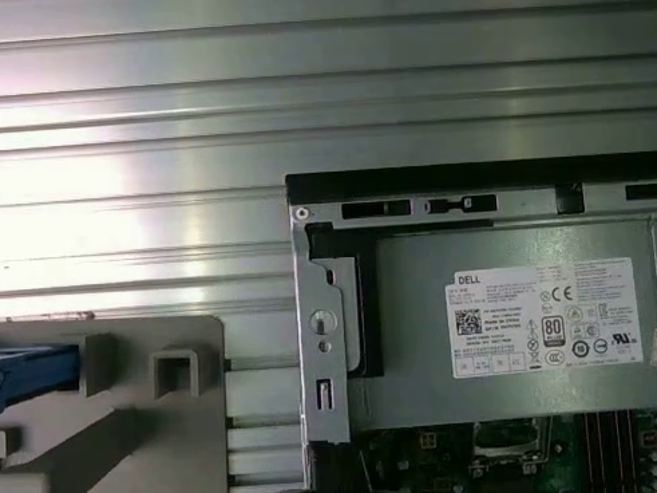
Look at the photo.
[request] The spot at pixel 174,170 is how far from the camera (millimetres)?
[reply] 374 millimetres
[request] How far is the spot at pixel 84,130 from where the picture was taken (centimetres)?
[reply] 37.3 centimetres
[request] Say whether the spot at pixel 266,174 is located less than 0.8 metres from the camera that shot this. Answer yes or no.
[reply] Yes
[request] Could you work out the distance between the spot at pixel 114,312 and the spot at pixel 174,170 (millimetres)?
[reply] 109 millimetres
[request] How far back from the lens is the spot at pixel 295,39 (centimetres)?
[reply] 38.7 centimetres
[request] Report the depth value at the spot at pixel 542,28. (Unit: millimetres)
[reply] 397 millimetres
